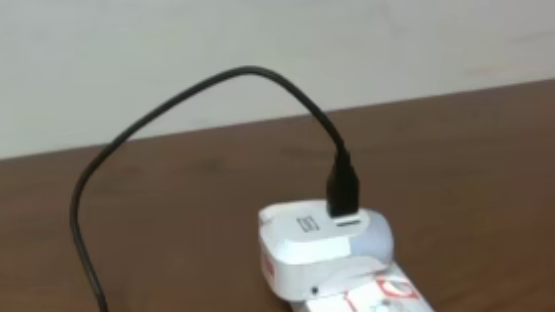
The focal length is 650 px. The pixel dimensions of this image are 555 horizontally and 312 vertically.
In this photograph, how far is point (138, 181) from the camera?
541 millimetres

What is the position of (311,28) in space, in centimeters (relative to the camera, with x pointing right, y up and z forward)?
(2.8, 11.6, 62.3)

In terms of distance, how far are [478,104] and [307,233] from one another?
0.370m

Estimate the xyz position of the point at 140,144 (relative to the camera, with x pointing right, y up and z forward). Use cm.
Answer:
(-13.2, 1.1, 61.1)

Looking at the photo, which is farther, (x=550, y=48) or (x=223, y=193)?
(x=550, y=48)

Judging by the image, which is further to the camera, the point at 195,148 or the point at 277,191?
the point at 195,148

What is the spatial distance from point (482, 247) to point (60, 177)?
0.344m

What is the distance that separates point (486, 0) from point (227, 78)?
25.7 centimetres

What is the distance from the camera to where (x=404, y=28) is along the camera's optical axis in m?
0.652

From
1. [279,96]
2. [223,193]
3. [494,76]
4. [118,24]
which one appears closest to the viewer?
[223,193]

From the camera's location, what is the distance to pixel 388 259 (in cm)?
36.4

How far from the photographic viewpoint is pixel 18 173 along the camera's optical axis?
56.3 centimetres

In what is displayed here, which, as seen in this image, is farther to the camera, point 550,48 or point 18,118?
point 550,48

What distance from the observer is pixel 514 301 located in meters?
0.393

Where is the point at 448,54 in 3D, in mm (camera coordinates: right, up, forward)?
(163, 97, 677)

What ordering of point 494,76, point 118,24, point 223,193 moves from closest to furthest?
point 223,193
point 118,24
point 494,76

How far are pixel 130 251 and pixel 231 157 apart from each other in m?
0.159

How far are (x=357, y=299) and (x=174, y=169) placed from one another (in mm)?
256

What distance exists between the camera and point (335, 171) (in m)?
0.363

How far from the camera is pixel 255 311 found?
1.259 feet

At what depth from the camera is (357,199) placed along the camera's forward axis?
0.371 metres

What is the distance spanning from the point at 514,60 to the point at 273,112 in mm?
249

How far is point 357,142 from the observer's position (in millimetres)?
599
